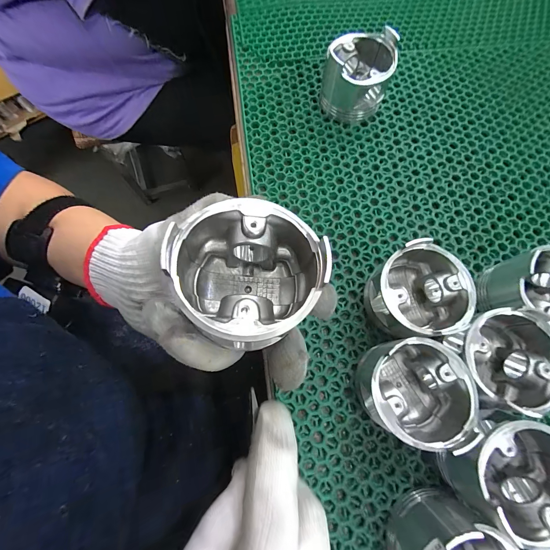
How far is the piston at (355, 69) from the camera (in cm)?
29.5
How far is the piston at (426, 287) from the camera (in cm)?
22.7
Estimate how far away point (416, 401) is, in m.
0.182
